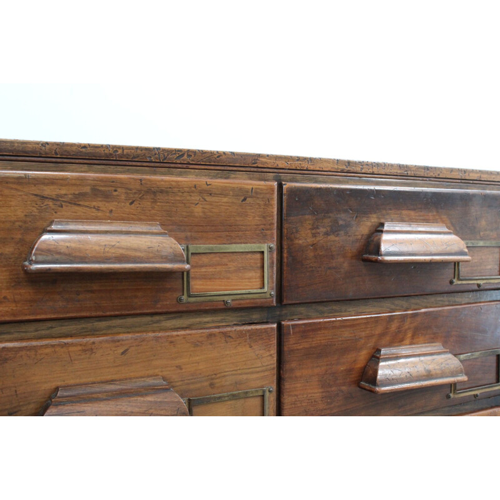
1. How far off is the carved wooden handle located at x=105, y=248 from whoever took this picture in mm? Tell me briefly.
About 472 millimeters from the camera.
